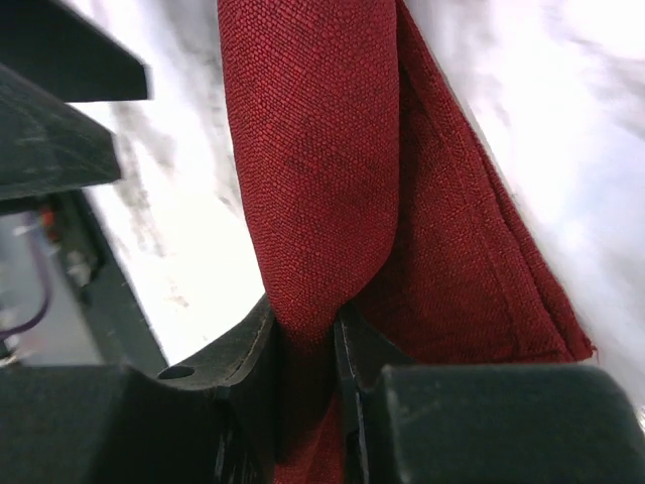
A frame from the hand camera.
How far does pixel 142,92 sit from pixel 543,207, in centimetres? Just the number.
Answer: 13.6
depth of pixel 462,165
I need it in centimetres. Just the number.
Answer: 10.9
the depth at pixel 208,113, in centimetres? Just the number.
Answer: 17.8
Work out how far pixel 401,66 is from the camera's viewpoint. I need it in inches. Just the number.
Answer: 4.4
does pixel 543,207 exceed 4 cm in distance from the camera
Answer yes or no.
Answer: yes
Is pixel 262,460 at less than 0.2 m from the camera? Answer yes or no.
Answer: yes
